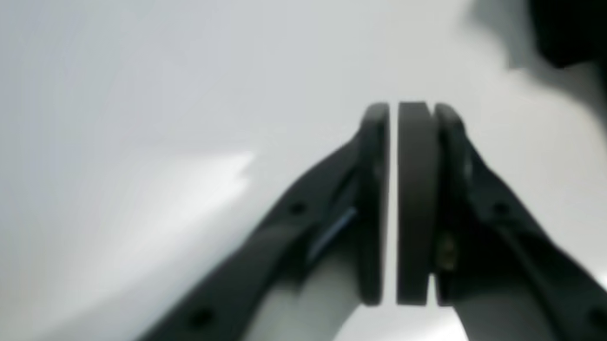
Operator: How far away from the viewer does the surface at <69, 223> sit, in inches? Tell me briefly.
Robot: Around 8 inches.
Operator: Please compute the straight-line distance between the surface at <85, 160> and the surface at <374, 49>. Report lengths in inches. Tell me briefly.
Robot: Around 5 inches.
Operator: Which is closest to the camera between the surface at <235, 310> and the surface at <480, 138>? Tell me briefly.
Robot: Going with the surface at <235, 310>.
